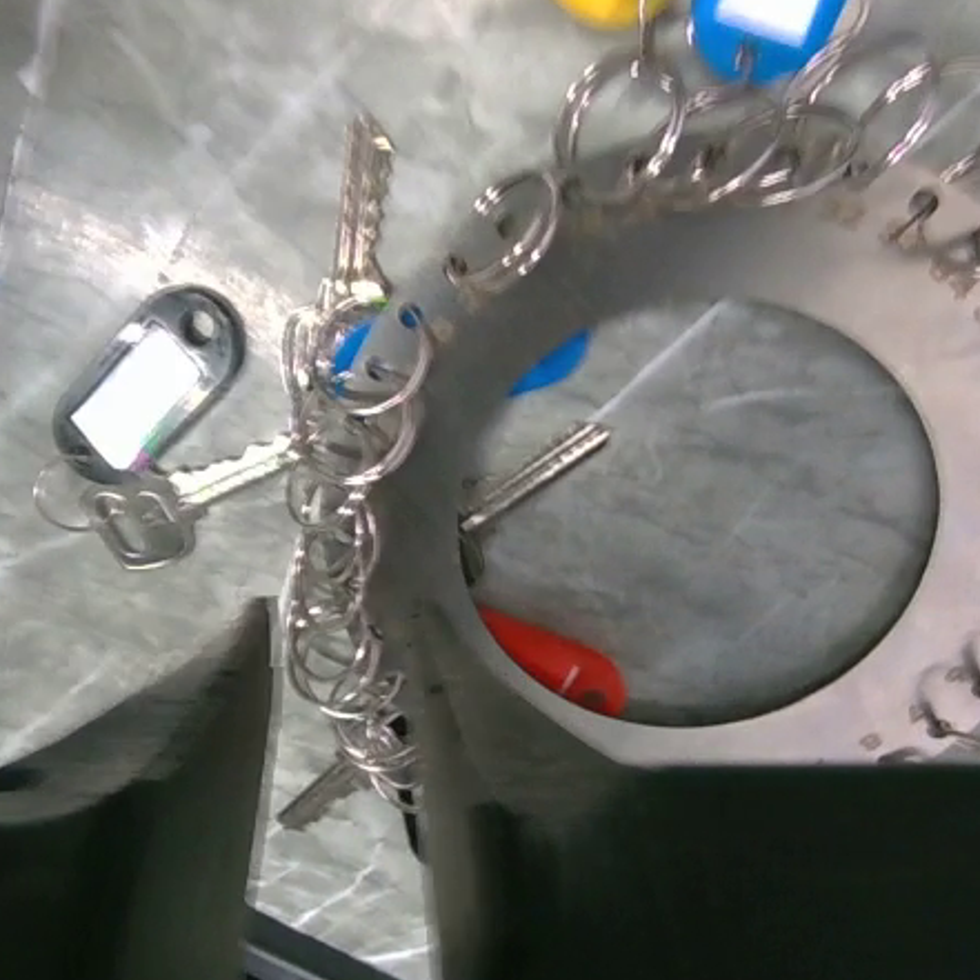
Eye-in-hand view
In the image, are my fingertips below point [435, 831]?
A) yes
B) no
B) no
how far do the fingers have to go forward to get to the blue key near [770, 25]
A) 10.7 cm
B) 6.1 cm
B) 6.1 cm
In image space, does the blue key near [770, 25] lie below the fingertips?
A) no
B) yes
A) no
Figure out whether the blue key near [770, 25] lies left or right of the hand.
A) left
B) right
B) right
